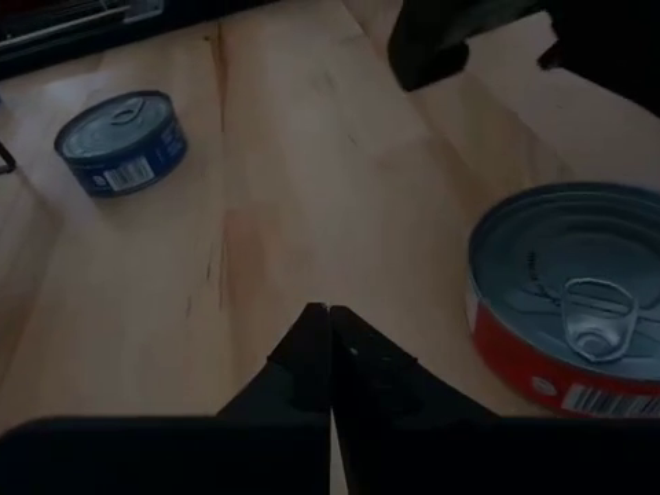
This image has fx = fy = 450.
So how far away from us is the point at (572, 106) in this picture? In centimeters, please. Digits only. -> 27.8
Check whether the red tin at (602, 294) lies at a greater depth than the point at (161, 198). -> No.
Please report the distance between the lens and the point at (450, 125). In centimeters, please. Digits only. -> 28.4
Quick one: depth of the point at (552, 105)? In centimeters, please. Digits only. -> 28.3
What's the range from the camera to the point at (289, 142)? In centimeters, please. Digits only. -> 30.3
Camera-to-point at (132, 51) range? In centimeters, please. Digits only. -> 49.3
